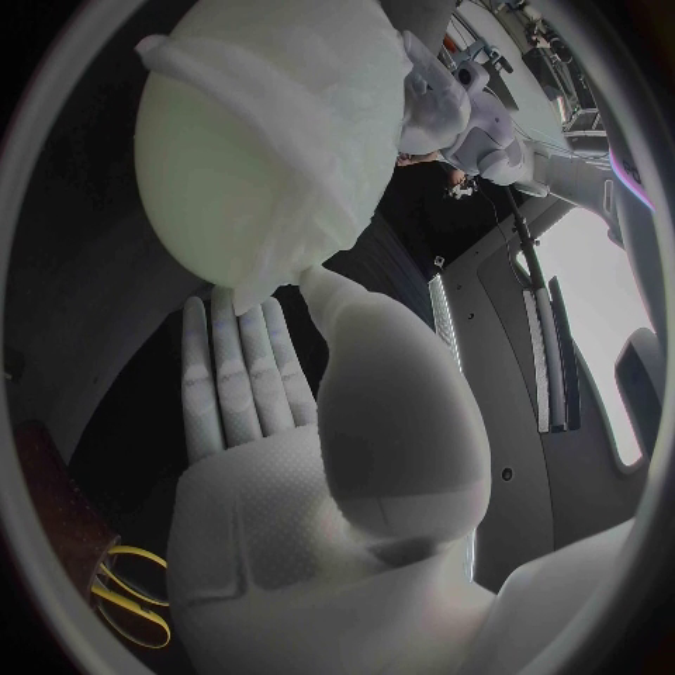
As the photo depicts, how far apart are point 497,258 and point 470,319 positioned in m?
0.771

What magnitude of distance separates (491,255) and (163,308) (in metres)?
2.755

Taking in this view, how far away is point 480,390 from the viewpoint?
1.269 metres

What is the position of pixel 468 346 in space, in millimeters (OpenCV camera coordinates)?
(1315, 75, 1542)

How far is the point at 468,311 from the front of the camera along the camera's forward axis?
171.8 centimetres

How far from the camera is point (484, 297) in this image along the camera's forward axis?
1.620 metres

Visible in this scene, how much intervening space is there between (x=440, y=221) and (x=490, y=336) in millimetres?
1353

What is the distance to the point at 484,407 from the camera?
117.5cm

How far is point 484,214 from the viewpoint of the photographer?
5.836ft

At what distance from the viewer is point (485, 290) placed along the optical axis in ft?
5.372

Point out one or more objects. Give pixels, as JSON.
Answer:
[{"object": "balloon", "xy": [213, 156]}, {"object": "mask", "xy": [338, 99]}]

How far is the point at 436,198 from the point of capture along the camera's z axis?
1.893 metres

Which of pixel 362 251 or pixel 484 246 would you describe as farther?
pixel 484 246

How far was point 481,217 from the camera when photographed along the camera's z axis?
1810 millimetres

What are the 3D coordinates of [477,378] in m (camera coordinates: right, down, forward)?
(1.248, 0.290, 1.332)

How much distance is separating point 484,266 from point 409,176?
4.061 ft

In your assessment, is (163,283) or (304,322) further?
(304,322)

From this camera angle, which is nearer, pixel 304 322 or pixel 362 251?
pixel 304 322
